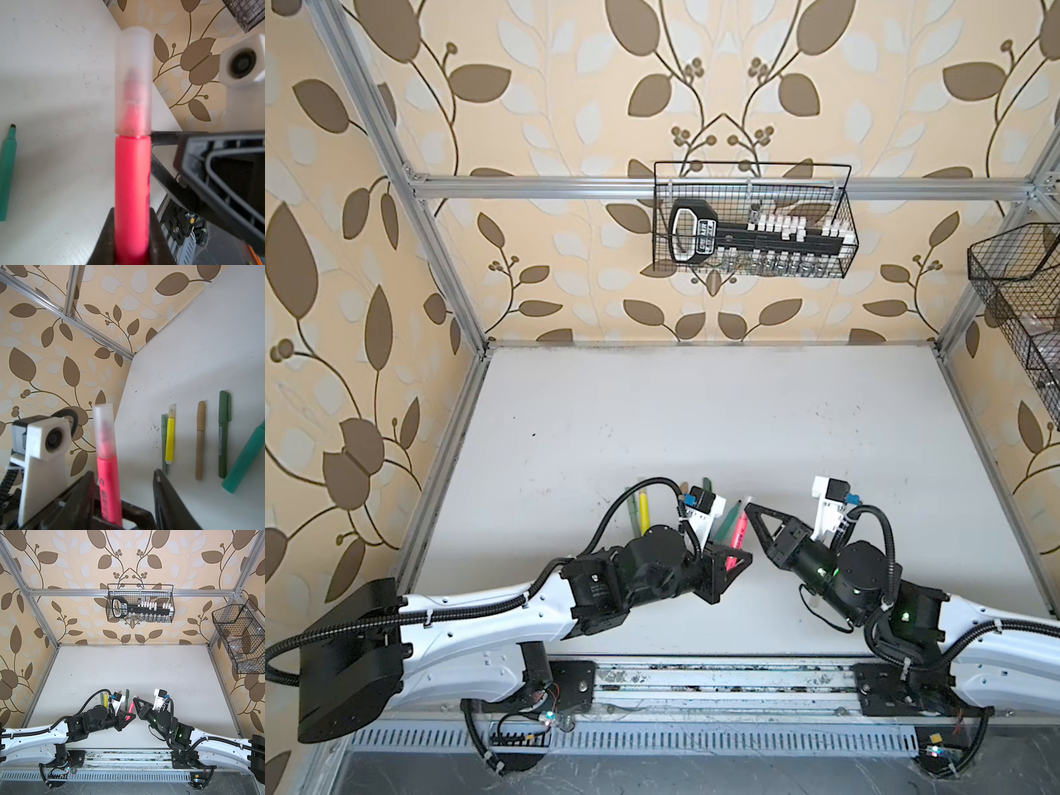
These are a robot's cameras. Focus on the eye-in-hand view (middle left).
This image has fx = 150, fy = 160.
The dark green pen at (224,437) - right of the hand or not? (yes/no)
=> Yes.
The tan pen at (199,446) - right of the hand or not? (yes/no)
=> Yes.
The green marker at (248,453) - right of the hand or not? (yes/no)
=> Yes.
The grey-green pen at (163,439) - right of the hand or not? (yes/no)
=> Yes.
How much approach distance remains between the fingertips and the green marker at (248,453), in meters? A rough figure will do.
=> About 0.09 meters along the axis.
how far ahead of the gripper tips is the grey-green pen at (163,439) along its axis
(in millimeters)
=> Still 217 millimeters.
